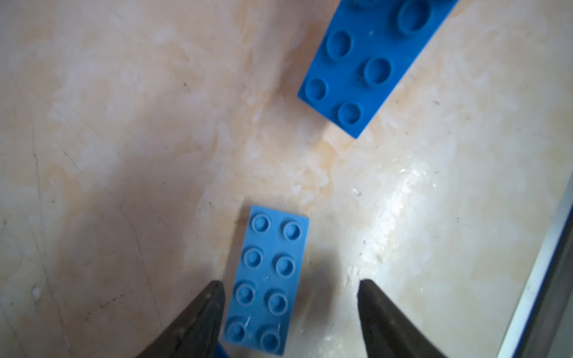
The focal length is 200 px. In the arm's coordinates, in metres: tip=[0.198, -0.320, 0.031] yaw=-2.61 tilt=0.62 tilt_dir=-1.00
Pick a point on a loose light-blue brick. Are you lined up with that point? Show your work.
Loose light-blue brick: pixel (267, 279)
Going straight down, the gripper lands at: (289, 288)
Offset right in the image ≈ -0.010 m
Offset up in the image ≈ 0.004 m
Image right, in the arm's axes = (cos(yaw), sin(yaw)) = (cos(-2.61), sin(-2.61)) = (-0.862, -0.507)
Image up, in the arm's axes = (-sin(yaw), cos(yaw)) = (0.507, -0.862)
Move = offset right * image right + offset up * image up = -0.010 * (-0.862, -0.507) + 0.004 * (0.507, -0.862) = (0.011, 0.002) m
New position = tip + move = (0.198, -0.320) + (0.011, 0.002) = (0.209, -0.318) m
Distance to move = sqrt(0.011^2 + 0.002^2) = 0.011 m
Lined up (within 0.02 m)? 0.011 < 0.02, so yes
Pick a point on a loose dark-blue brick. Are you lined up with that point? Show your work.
Loose dark-blue brick: pixel (369, 61)
Going straight down, the gripper lands at: (289, 288)
Offset right in the image ≈ 0.030 m
Offset up in the image ≈ 0.084 m
Image right, in the arm's axes = (cos(yaw), sin(yaw)) = (cos(-2.61), sin(-2.61)) = (-0.862, -0.507)
Image up, in the arm's axes = (-sin(yaw), cos(yaw)) = (0.507, -0.862)
Move = offset right * image right + offset up * image up = 0.030 * (-0.862, -0.507) + 0.084 * (0.507, -0.862) = (0.017, -0.088) m
New position = tip + move = (0.198, -0.320) + (0.017, -0.088) = (0.215, -0.408) m
Distance to move = sqrt(0.017^2 + (-0.088)^2) = 0.090 m
Lined up (within 0.02 m)? 0.090 >= 0.02, so no
